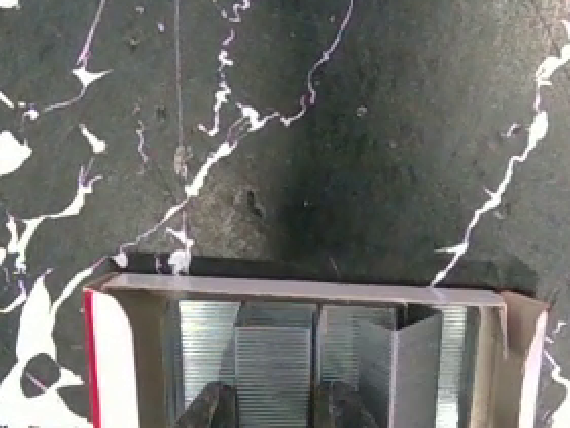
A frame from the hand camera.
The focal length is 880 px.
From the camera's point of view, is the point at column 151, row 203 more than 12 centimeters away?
yes

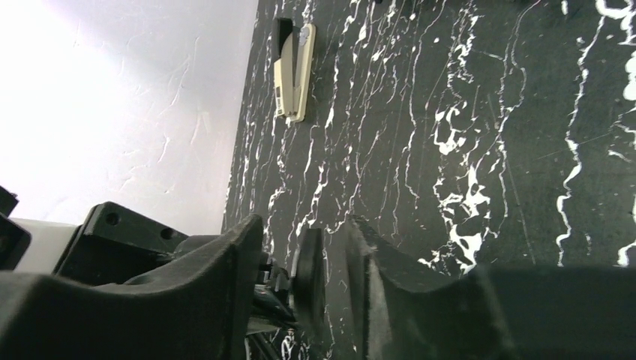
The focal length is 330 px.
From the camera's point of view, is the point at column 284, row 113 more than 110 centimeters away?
no

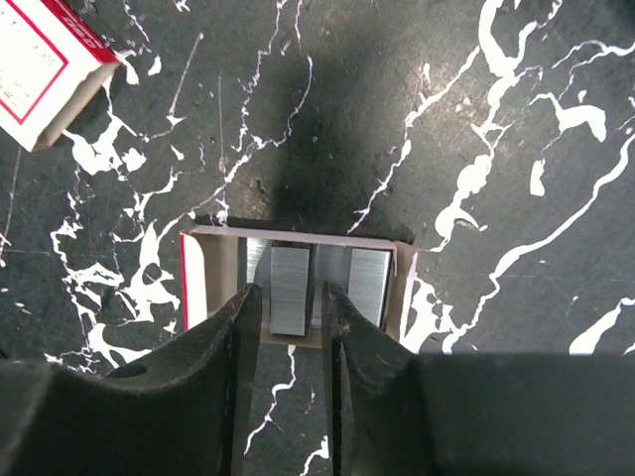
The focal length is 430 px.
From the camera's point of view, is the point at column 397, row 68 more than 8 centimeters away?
yes

